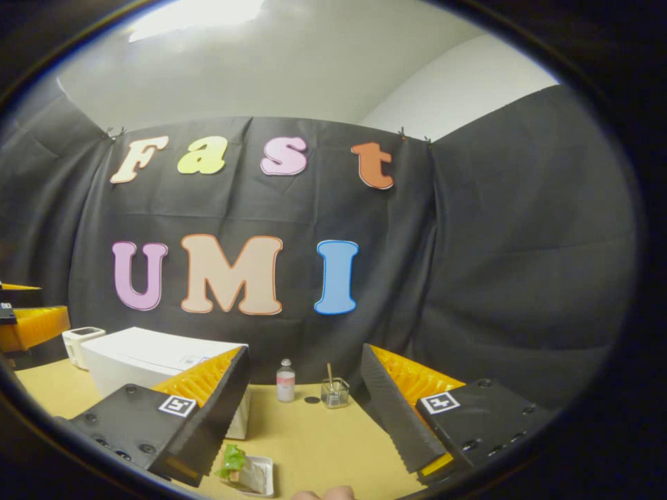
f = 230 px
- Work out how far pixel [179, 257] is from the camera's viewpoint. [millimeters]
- 692 mm
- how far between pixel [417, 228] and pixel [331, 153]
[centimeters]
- 53.3 cm
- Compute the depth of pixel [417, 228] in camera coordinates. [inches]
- 36.3 in
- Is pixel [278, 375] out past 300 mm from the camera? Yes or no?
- yes
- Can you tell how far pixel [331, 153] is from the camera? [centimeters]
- 93.2 cm
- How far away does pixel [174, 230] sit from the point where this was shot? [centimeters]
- 70.3 cm
